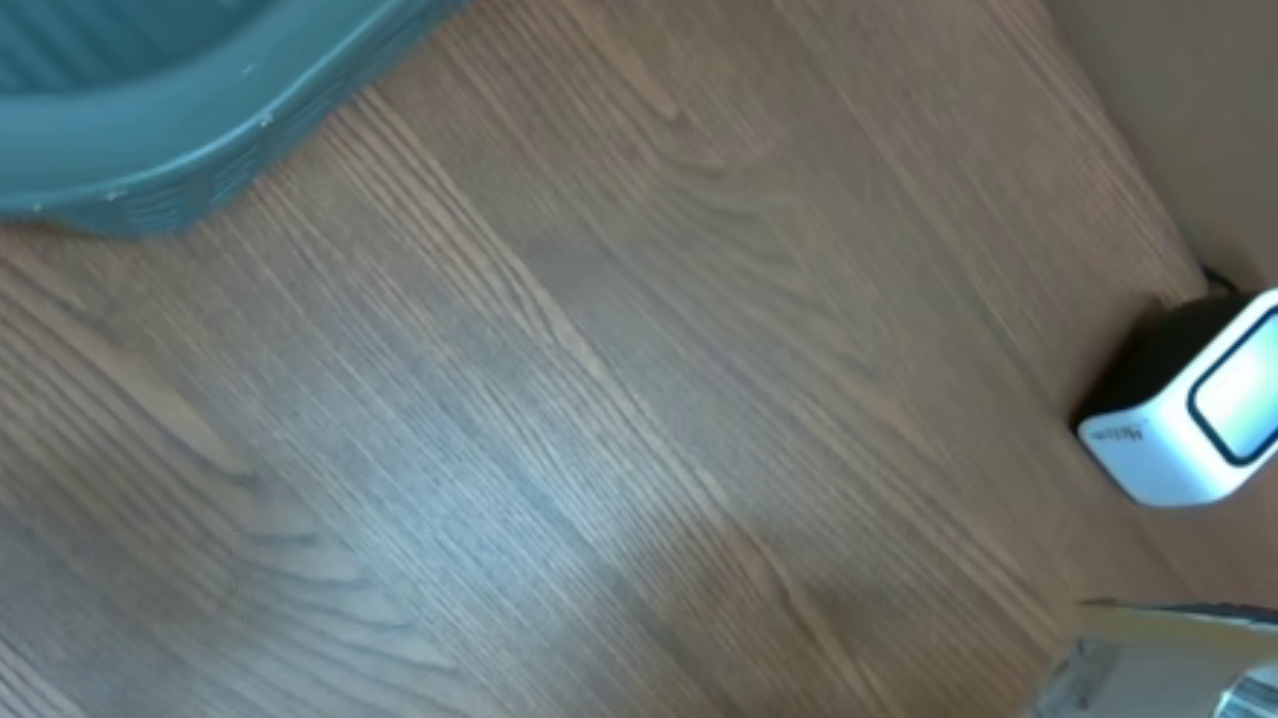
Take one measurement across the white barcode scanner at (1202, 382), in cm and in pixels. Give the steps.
Physical size ≈ 10.8 cm
Opposite edges: (1150, 324), (1271, 458)
Apparent size = √((1271 - 1150)² + (458 - 324)²) = 181 px
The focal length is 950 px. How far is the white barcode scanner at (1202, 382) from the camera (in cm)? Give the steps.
Distance from the camera = focal length · physical size / apparent size = 950 · 10.8 / 181 = 56.7 cm
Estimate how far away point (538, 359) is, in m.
0.47
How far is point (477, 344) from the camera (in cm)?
45.8
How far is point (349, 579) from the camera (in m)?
0.44
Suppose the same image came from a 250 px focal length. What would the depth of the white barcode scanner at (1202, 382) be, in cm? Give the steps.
Distance from the camera = focal length · physical size / apparent size = 250 · 10.8 / 181 = 14.9 cm
